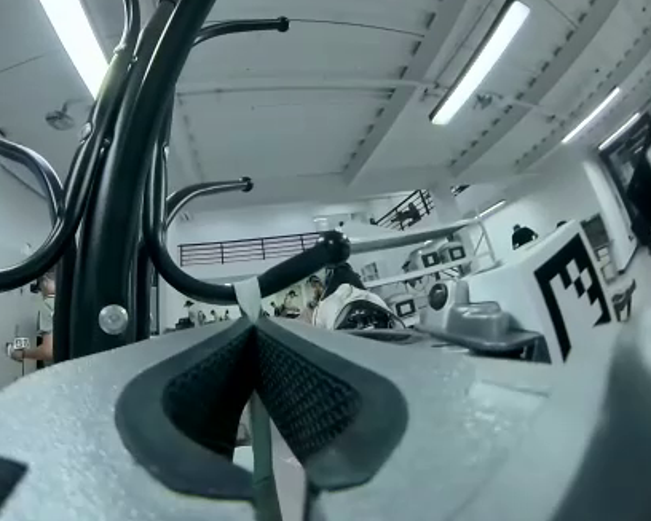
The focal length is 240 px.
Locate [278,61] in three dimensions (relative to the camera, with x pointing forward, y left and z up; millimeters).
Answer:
(1290, 250, 1367)

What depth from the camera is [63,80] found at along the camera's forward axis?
2.269 ft

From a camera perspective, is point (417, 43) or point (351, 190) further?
point (351, 190)

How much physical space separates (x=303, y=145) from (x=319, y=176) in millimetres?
738

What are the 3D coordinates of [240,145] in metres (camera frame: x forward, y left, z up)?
(2.064, 0.803, 1.118)

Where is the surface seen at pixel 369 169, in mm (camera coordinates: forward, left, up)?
(3173, -630, 1192)

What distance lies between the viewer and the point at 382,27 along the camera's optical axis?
4.015 ft

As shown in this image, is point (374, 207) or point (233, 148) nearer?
point (233, 148)

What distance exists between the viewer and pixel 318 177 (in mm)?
3053

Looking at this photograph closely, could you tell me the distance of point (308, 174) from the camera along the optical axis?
2949mm

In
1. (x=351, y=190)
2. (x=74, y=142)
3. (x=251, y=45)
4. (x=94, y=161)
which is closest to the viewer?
(x=94, y=161)

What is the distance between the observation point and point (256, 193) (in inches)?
112.15

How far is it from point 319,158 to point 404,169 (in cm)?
136.3

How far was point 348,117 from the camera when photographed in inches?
81.93

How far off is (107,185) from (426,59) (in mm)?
2228

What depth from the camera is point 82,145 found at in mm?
75

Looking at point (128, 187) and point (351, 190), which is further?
point (351, 190)

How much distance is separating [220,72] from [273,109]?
0.578 metres

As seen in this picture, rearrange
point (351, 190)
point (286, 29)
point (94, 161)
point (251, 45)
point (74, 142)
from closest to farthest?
point (94, 161) → point (286, 29) → point (251, 45) → point (74, 142) → point (351, 190)

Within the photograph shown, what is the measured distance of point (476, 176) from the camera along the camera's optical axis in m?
3.662

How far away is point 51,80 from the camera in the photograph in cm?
63.7

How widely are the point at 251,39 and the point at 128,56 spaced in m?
1.580

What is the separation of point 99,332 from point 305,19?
1.779m
